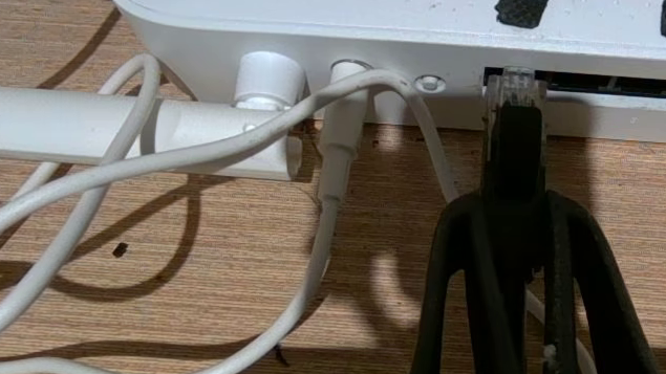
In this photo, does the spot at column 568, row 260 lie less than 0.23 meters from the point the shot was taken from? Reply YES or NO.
YES
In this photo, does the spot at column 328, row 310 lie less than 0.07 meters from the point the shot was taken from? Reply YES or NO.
NO
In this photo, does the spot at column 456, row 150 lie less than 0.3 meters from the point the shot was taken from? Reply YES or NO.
YES
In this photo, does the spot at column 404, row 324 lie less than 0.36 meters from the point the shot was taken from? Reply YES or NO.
YES
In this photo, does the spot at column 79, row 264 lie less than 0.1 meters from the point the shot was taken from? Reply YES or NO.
NO
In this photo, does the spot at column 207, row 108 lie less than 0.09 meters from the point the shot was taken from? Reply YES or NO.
NO
